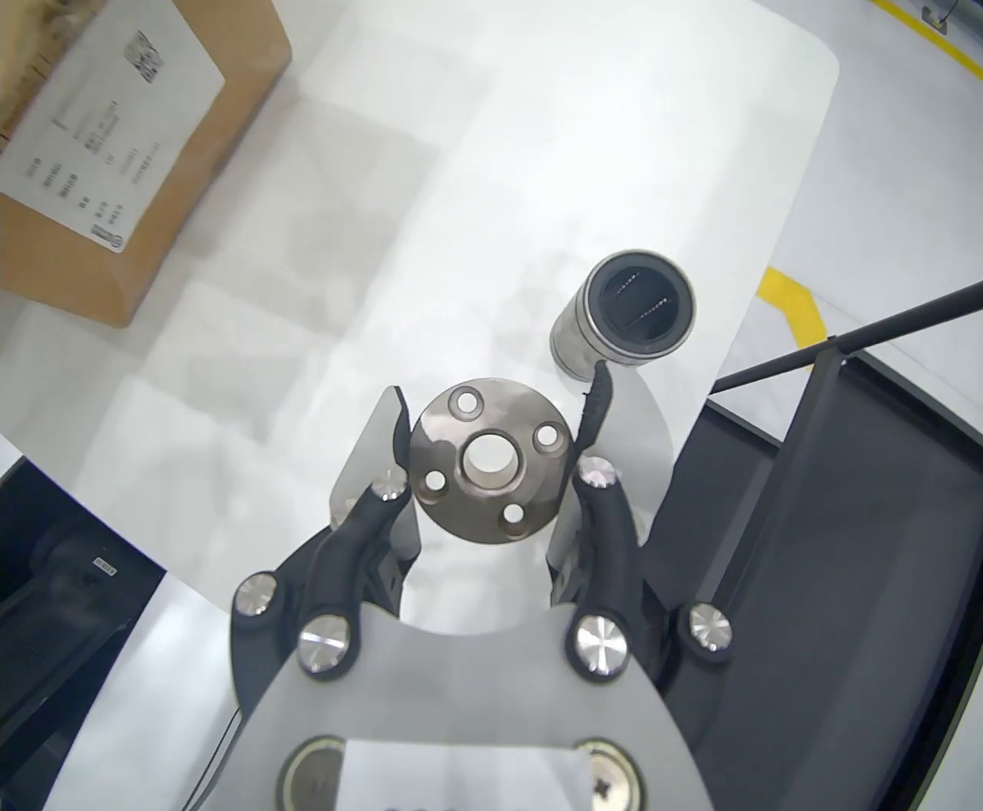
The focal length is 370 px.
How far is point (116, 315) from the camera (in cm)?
22.3
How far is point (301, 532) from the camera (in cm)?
21.9
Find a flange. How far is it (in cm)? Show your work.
Position in the image: (445, 442)
Opposite edges: (460, 538), (517, 383)
Apparent span = √((517 - 460)² + (538 - 383)²) = 165 px
Actual span ≈ 5.1 cm
Distance = focal length × actual span / apparent span = 370 × 5.1 / 165 = 11.4 cm
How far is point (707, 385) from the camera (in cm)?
22.8
